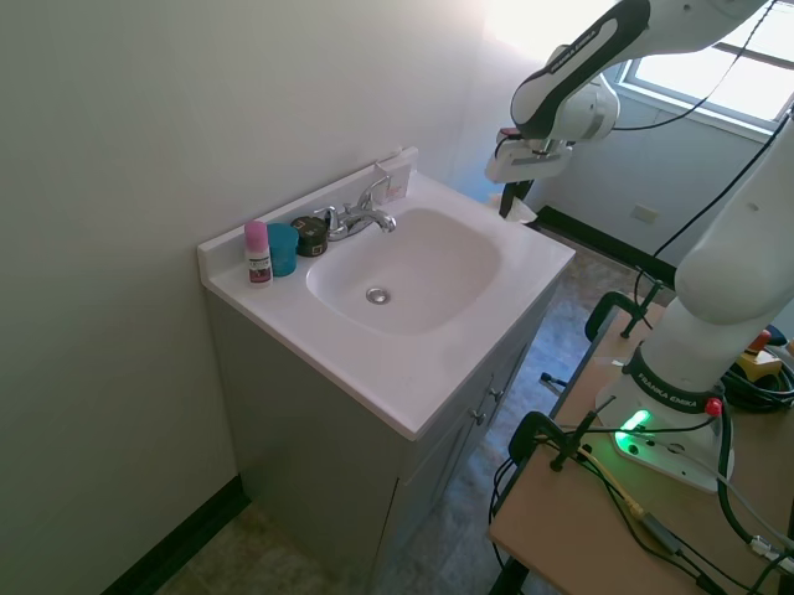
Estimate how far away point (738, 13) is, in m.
0.57
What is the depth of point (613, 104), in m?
0.78
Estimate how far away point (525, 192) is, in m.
1.02
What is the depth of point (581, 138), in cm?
81.1
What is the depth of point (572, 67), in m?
0.69
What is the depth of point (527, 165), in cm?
95.2
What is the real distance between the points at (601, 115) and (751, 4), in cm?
24.1
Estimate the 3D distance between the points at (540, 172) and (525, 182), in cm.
3.5
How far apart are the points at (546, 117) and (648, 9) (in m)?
0.19
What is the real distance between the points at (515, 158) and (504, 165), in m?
0.03
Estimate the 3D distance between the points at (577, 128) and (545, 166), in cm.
20.0
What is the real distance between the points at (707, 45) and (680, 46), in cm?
3.5
